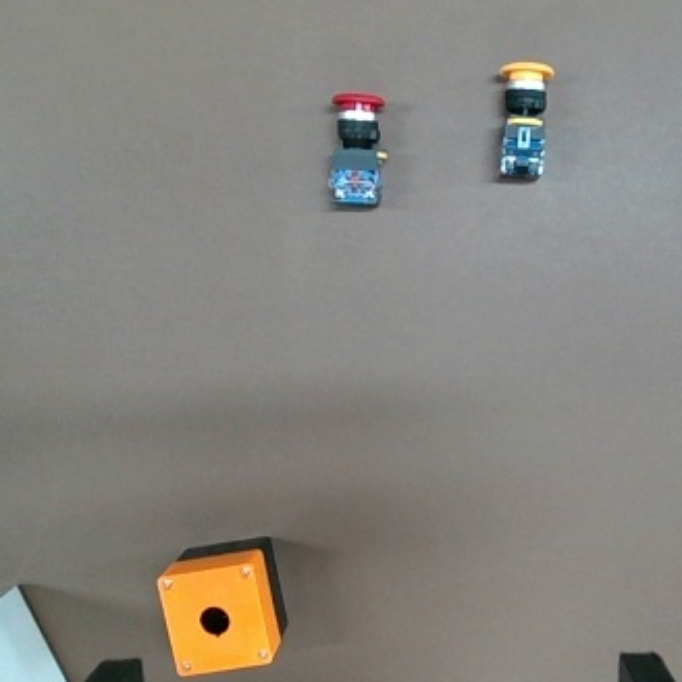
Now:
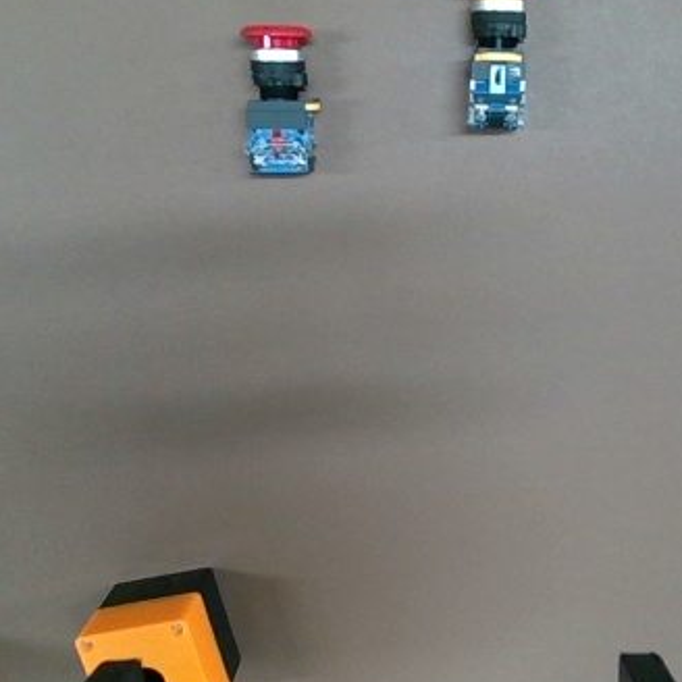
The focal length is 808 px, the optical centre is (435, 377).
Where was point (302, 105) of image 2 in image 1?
[375, 153]
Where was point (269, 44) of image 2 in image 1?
[352, 107]
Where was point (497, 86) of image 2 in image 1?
[523, 142]
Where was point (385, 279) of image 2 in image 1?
[430, 294]
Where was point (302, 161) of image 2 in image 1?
[372, 195]
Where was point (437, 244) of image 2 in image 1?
[472, 267]
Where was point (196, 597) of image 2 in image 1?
[259, 553]
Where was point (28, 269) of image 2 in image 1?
[147, 275]
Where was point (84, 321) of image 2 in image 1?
[186, 319]
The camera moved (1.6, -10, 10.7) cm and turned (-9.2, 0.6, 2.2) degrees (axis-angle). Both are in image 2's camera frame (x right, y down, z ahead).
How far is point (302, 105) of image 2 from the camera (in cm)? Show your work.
Match in image 1: (375, 153)
Lens distortion: small
Without the rotation = (375, 153) rotated by (9.2, -0.6, -2.2) degrees = (351, 8)
Shift in y = 8 - 105 = -97 px
Pixels from centre = 8 - 377 = -369 px
Depth = (focal length * move down - pixels from centre * move ahead) / shift = (808 * (-10) - (-369) * 10.7) / (-97) = (-8080 - (-3948.3)) / (-97) = -4131.7 / (-97) = 42.6 cm
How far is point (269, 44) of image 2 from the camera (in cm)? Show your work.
Match in image 1: (352, 107)
Lens distortion: small
Without the rotation = (352, 107) rotated by (9.2, -0.6, -2.2) degrees = (324, -43)
Shift in y = -43 - 44 = -87 px
Pixels from centre = -43 - 377 = -420 px
Depth = (focal length * move down - pixels from centre * move ahead) / shift = (808 * (-10) - (-420) * 10.7) / (-87) = (-8080 - (-4494)) / (-87) = -3586 / (-87) = 41.2 cm
